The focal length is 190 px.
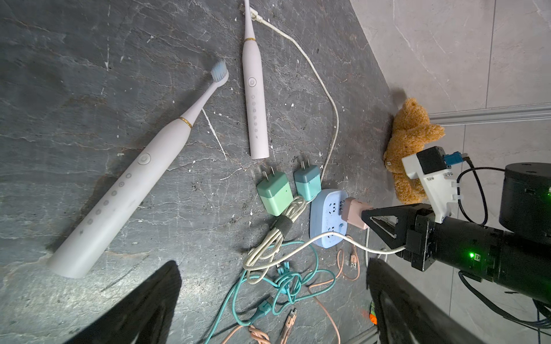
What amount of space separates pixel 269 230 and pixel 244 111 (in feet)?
0.54

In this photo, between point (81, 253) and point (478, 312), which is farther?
point (478, 312)

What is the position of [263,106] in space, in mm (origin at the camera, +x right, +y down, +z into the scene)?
(-14, -68, 243)

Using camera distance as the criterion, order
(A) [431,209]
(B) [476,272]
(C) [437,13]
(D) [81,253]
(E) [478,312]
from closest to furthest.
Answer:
(D) [81,253] → (B) [476,272] → (A) [431,209] → (C) [437,13] → (E) [478,312]

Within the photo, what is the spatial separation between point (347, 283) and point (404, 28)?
0.60 m

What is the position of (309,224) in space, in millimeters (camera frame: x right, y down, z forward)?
(64, 104, 360)

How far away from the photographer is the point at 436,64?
1.767 ft

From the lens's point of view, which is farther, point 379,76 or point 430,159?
point 379,76

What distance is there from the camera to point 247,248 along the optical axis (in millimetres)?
265

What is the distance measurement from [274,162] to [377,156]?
1.405 ft

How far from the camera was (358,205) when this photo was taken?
0.34 m

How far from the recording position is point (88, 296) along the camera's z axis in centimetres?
15.7

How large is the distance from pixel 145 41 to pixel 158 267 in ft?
0.66

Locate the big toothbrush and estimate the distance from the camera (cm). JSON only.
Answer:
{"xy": [127, 190], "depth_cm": 15.3}

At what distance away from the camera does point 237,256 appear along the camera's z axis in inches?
9.98

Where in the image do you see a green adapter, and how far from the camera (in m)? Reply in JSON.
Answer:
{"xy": [274, 193], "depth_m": 0.258}

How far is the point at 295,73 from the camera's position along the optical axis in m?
0.31

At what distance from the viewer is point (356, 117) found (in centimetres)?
47.3

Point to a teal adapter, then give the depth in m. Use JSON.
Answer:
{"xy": [306, 181], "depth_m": 0.306}

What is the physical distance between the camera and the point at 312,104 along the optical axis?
34.8cm
